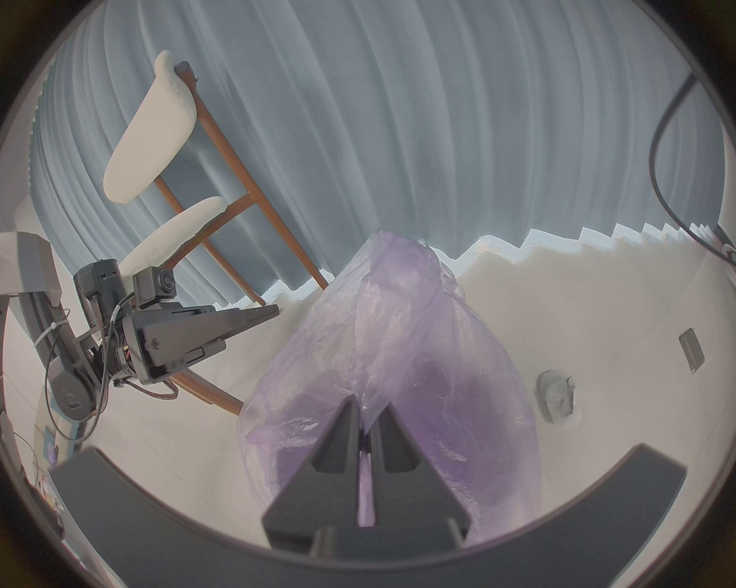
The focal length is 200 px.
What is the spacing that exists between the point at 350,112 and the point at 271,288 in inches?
26.91

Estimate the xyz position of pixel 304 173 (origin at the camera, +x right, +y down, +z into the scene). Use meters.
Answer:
(-0.161, -0.314, 0.452)

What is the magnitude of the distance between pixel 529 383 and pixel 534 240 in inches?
19.79

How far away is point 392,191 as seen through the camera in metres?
0.485

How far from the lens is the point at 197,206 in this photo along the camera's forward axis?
0.857 ft

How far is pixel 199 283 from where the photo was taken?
28.81 inches

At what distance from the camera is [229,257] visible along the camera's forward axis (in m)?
0.629

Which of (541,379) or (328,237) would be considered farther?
(328,237)

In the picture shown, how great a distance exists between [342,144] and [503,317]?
54.7cm

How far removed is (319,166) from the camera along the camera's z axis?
1.528 ft

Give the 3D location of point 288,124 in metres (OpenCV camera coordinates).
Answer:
(-0.190, -0.409, 0.369)

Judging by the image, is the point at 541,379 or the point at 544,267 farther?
the point at 544,267

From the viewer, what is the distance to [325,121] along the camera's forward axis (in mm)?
355

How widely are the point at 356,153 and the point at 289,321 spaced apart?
56.4 cm

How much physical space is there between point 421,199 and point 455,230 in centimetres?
13.1

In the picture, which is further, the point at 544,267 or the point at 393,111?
the point at 544,267

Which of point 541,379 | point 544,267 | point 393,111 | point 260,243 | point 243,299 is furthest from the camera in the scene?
point 243,299

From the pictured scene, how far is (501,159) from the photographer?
15.41 inches

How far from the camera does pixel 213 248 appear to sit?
0.575 metres

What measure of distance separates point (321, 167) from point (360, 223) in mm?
189

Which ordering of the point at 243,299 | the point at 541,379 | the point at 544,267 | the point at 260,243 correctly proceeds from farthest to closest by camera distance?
the point at 243,299, the point at 260,243, the point at 544,267, the point at 541,379

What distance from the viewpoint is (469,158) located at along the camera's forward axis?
0.393m

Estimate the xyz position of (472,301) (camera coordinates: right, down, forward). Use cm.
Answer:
(27.9, 1.8, 49.5)
